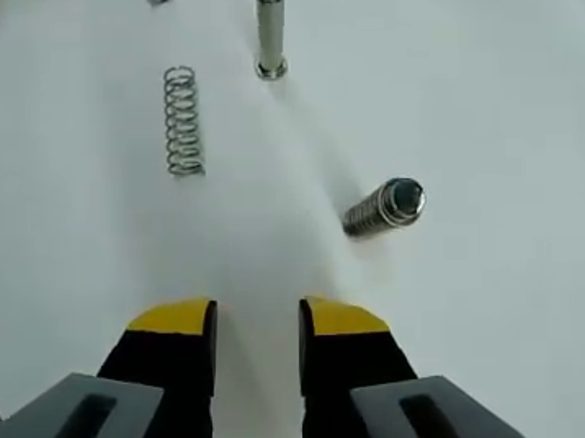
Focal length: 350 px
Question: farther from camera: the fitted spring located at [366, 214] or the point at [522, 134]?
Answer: The point at [522, 134].

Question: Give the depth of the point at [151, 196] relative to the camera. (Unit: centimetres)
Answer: Approx. 14.7 cm.

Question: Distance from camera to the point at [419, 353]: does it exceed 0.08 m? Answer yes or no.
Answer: Yes.

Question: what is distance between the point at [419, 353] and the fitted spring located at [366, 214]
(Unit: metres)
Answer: Approx. 0.074 m.

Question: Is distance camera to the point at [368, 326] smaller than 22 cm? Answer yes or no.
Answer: Yes.

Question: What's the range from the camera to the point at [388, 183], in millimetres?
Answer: Approx. 108 mm.

